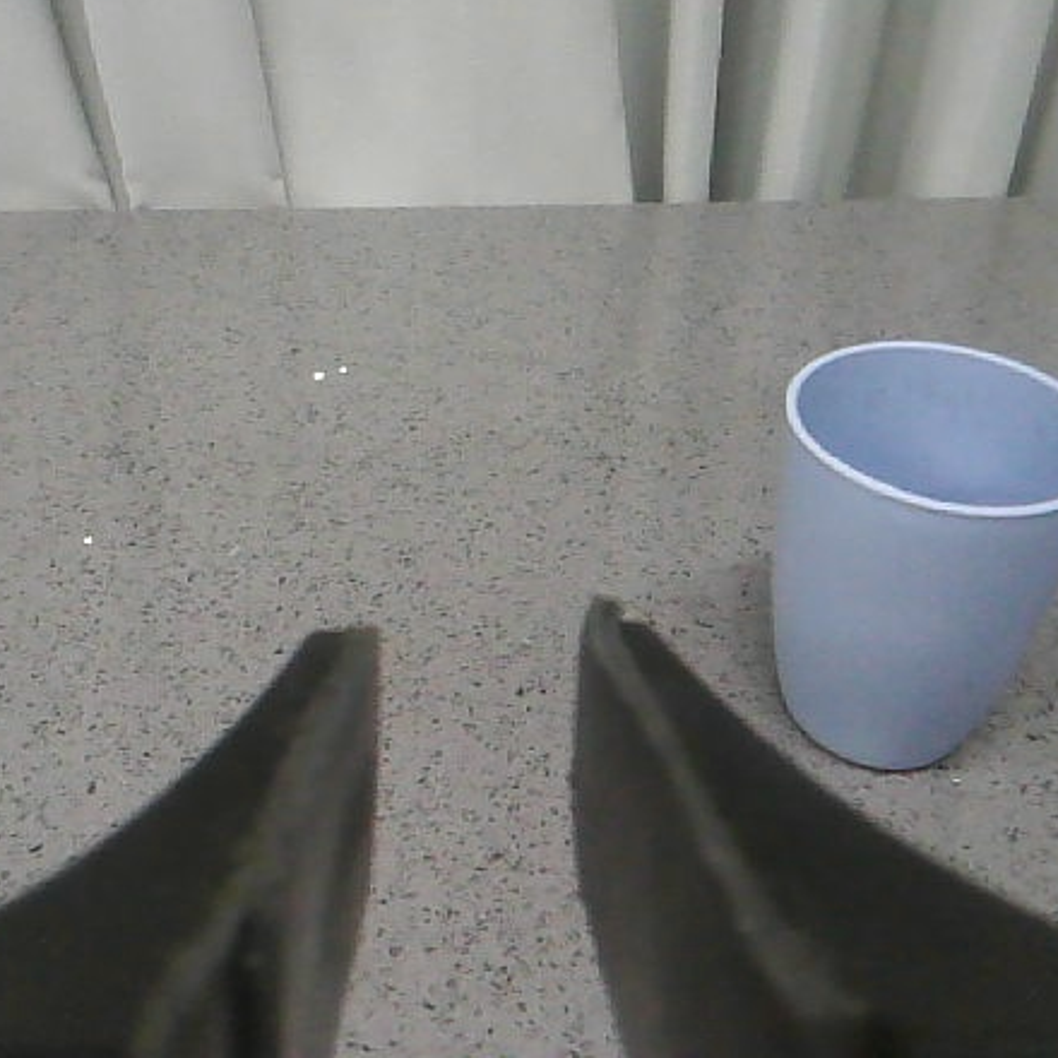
Question: How long is the cup at pixel <946, 467> at its longest point?
Answer: Around 11.7 centimeters.

